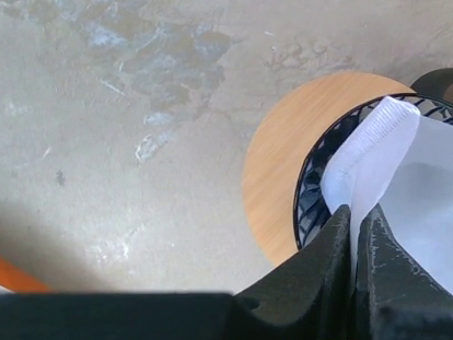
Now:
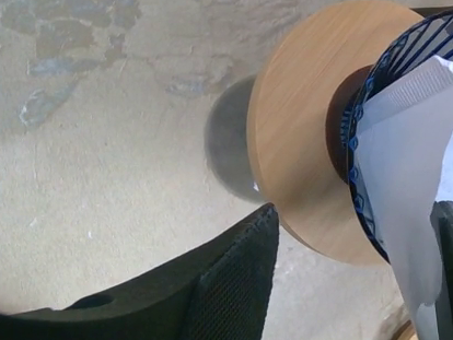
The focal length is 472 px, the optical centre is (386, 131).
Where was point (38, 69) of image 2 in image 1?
[150, 119]
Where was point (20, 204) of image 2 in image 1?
[129, 217]
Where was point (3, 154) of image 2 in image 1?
[122, 180]
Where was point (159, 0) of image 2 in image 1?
[239, 67]
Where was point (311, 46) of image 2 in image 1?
[294, 112]
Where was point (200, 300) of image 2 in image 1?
on the gripper
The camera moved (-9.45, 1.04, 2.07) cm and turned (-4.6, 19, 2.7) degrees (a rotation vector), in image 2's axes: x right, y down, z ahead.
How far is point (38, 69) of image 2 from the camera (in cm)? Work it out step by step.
In image 1: (150, 119)
Lens distortion: small
Corrected for the turn = (150, 119) rotated by (4.6, -19, -2.7) degrees = (-99, 91)
Parallax in x = -99 - 38 = -137 px
Pixels from centre = -99 - 386 = -485 px
Depth = (focal length * move right - pixels from centre * move ahead) / parallax = (472 * (-9.45) - (-485) * 2.07) / (-137) = (-4460.4 - (-1003.95)) / (-137) = -3456.45 / (-137) = 25.2 cm
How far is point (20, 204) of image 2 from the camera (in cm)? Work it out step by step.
In image 1: (129, 217)
Lens distortion: too large to triangulate
Depth by eye: about 24.9 cm
